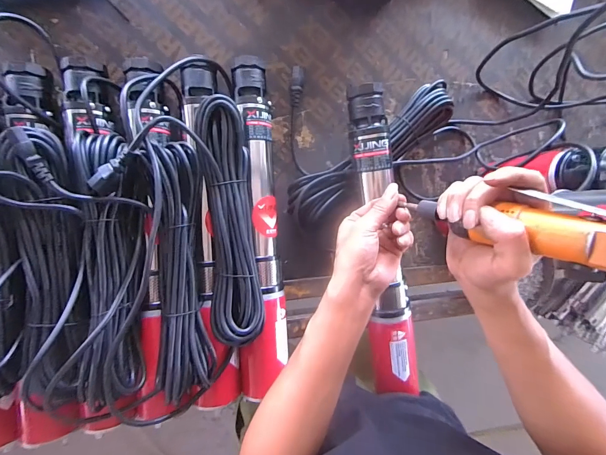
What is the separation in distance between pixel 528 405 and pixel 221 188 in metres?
0.446

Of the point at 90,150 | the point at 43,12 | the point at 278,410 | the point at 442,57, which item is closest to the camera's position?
the point at 278,410

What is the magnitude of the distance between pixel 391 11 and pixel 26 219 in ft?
2.140

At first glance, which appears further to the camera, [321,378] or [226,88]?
[226,88]

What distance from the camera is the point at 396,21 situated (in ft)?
1.957

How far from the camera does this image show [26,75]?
468 mm

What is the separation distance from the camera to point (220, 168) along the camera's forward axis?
0.457m

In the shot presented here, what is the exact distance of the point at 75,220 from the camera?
0.437 m

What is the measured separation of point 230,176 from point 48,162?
0.221 m

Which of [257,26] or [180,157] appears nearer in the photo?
[180,157]

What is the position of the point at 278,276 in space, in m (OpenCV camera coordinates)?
(-0.039, 0.079, 0.533)

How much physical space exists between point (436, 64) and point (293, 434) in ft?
2.138

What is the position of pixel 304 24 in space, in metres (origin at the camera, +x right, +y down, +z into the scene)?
(0.002, -0.353, 0.577)

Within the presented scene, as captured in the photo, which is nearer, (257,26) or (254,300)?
(254,300)

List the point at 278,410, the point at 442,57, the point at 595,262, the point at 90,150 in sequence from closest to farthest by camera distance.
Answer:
1. the point at 595,262
2. the point at 278,410
3. the point at 90,150
4. the point at 442,57

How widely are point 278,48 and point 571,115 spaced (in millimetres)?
603

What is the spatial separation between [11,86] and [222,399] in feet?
1.731

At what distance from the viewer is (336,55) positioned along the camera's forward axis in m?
0.587

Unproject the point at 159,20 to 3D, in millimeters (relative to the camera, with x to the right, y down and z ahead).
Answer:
(-232, -332, 534)

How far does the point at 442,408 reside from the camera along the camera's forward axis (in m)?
0.557

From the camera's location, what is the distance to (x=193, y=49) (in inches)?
21.47

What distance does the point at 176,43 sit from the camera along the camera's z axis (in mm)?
540

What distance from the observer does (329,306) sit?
14.61 inches
